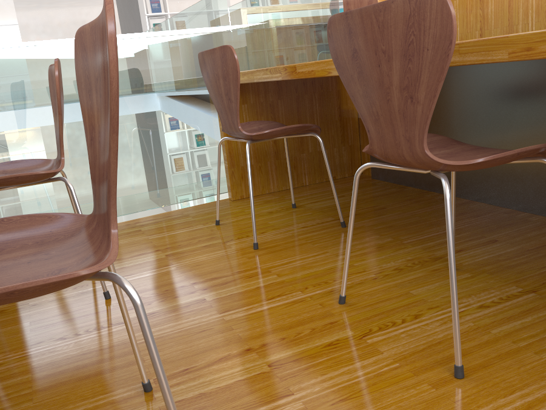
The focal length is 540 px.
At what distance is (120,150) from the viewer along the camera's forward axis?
2.39 metres

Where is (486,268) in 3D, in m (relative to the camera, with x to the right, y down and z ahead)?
(0.59, 0.18, 1.50)

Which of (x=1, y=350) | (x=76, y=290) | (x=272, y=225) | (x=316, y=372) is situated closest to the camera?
(x=316, y=372)

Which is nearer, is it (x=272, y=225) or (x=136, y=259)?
(x=136, y=259)

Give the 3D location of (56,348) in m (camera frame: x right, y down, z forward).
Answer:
(-0.53, 0.35, 1.29)

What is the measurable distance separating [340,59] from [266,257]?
0.79 metres

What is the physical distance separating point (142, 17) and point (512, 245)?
7.54 m

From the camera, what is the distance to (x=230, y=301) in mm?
1459

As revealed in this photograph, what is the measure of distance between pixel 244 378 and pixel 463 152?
0.68 metres

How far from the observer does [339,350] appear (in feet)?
3.77

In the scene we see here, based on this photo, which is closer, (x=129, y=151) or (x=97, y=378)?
(x=97, y=378)

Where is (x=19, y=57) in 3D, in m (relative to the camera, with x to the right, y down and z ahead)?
(-1.02, -0.59, 2.14)

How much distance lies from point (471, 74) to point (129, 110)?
1.43 metres

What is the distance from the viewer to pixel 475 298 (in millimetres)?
1327

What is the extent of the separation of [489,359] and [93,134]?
845 mm

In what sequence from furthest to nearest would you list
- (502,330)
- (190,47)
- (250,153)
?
(250,153)
(190,47)
(502,330)

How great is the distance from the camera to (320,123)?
9.09ft

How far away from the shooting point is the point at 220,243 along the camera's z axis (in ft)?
6.51

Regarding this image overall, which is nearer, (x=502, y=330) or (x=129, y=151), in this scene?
(x=502, y=330)

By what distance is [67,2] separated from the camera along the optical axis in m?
10.4

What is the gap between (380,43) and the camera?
1.02 m

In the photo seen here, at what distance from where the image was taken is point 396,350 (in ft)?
3.70

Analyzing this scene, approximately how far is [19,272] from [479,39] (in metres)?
0.93
